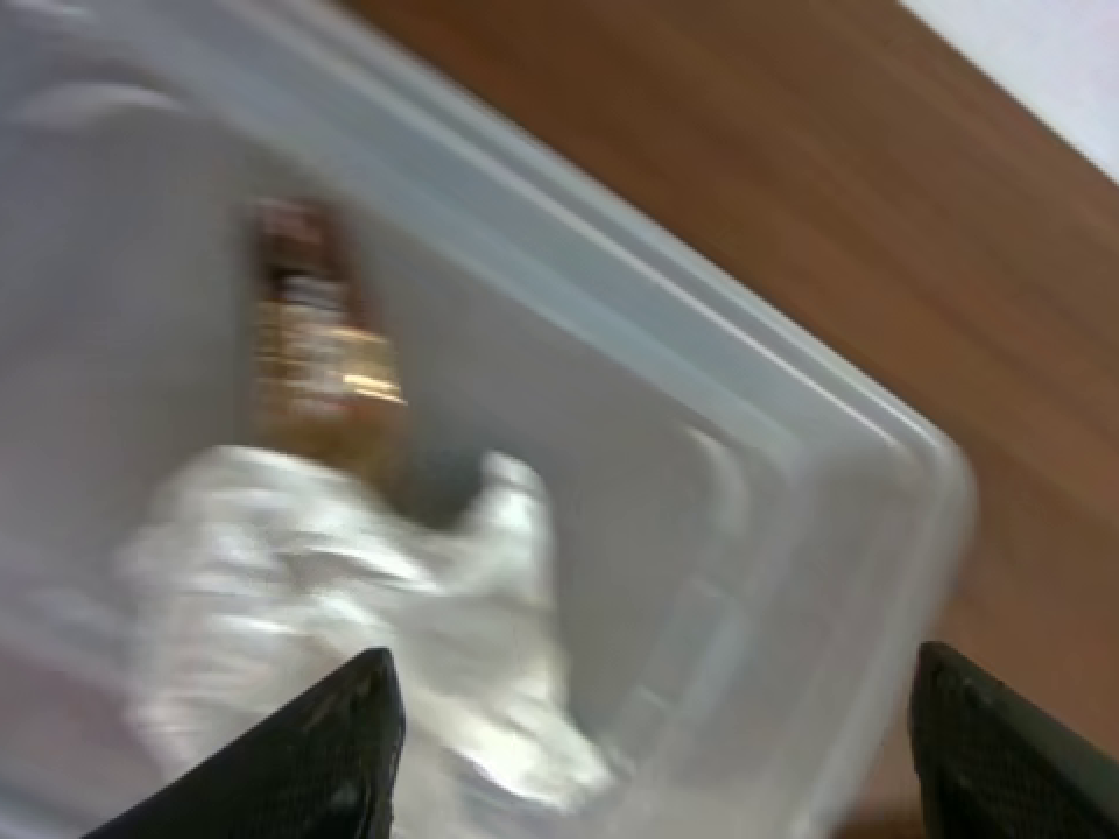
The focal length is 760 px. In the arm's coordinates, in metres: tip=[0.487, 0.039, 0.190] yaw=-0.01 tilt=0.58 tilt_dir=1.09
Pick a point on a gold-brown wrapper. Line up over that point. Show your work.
Gold-brown wrapper: at (325, 350)
Spot straight below the gripper: (519, 547)
Gap right in the image ~ -0.063 m
Gap up in the image ~ 0.063 m
Image right, in the arm's axes = (cos(yaw), sin(yaw)) = (cos(-0.01), sin(-0.01)) = (1.000, -0.010)
Image up, in the arm's axes = (-sin(yaw), cos(yaw)) = (0.010, 1.000)
Move = gap right * image right + gap up * image up = -0.063 * (1.000, -0.010) + 0.063 * (0.010, 1.000) = (-0.062, 0.064) m
Target = tip + move = (0.487, 0.039) + (-0.062, 0.064) = (0.425, 0.103) m
Length of the move = sqrt((-0.062)**2 + 0.064**2) = 0.089 m
Lined up already (within 0.02 m)? 0.089 >= 0.02, so no
